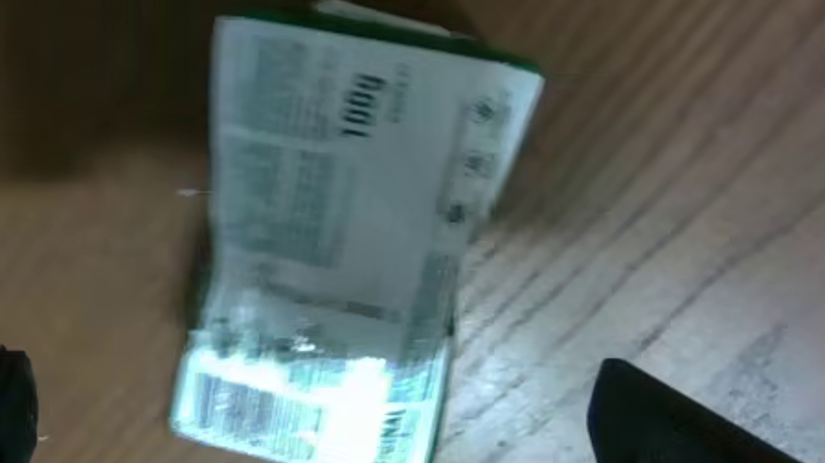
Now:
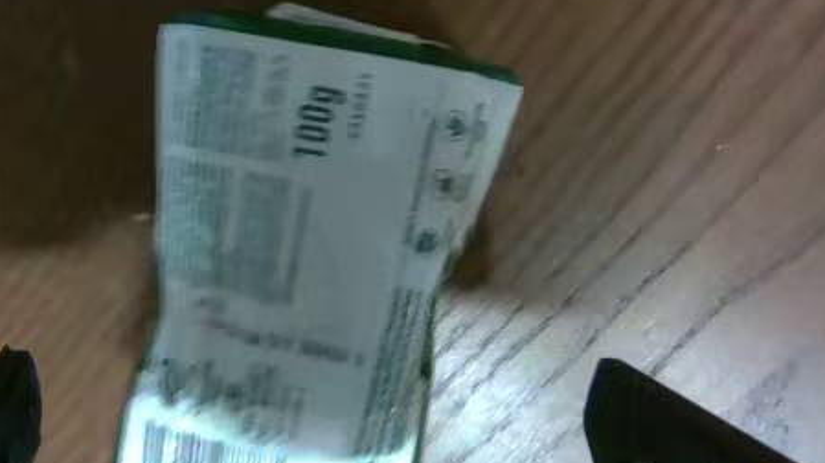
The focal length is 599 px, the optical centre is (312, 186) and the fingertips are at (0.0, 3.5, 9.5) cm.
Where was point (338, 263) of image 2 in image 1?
[378, 231]
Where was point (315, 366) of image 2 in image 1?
[355, 323]
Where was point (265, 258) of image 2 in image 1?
[312, 226]
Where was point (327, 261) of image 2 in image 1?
[369, 230]
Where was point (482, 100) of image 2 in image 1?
[508, 87]
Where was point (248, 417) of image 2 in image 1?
[294, 369]
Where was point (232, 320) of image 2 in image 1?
[282, 282]
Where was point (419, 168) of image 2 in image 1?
[452, 148]
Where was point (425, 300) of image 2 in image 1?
[453, 266]
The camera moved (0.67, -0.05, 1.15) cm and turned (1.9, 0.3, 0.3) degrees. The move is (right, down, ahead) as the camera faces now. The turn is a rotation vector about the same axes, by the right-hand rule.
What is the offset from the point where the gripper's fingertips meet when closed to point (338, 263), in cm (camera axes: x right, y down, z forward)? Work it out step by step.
Same point in image 1: (378, 231)
Lens distortion: small
Without the rotation = (378, 231) rotated by (-1.9, -0.3, -0.3) degrees = (375, 251)
Shift in x = 375 - 338 = 37 px
Pixels from centre = 375 - 312 = 63 px
Depth = (focal length * move right - pixels from centre * move ahead) / shift = (599 * 0.67 - 63 * 1.15) / 37 = (401.33 - 72.45) / 37 = 328.88 / 37 = 8.9 cm
Right of the camera = (x - centre x) * depth / focal length = (338 - 312) * 8.9 / 599 = 0.4 cm
Down from the camera = (y - centre y) * depth / focal length = (263 - 186) * 8.9 / 599 = 1.1 cm
From the fingertips = (right, down, depth) - fingertips = (0.4, 1.1, 8.9) - (0.0, 3.5, 9.5) = (0.4, -2.4, -0.6) cm
Would the fingertips close on that exact spot? no
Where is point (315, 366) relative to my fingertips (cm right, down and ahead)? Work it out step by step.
Same point in image 1: (355, 323)
Lens distortion: small
Without the rotation = (355, 323) rotated by (-1.9, -0.3, -0.3) degrees = (353, 344)
Shift in x = 353 - 315 = 38 px
Pixels from centre = 353 - 312 = 41 px
Depth = (focal length * move right - pixels from centre * move ahead) / shift = (599 * 0.67 - 41 * 1.15) / 38 = (401.33 - 47.15) / 38 = 354.18 / 38 = 9.3 cm
Right of the camera = (x - centre x) * depth / focal length = (315 - 312) * 9.3 / 599 = 0.0 cm
Down from the camera = (y - centre y) * depth / focal length = (366 - 186) * 9.3 / 599 = 2.8 cm
From the fingertips = (right, down, depth) - fingertips = (0.0, 2.8, 9.3) - (0.0, 3.5, 9.5) = (0.0, -0.7, -0.2) cm
Would the fingertips close on that exact spot? yes
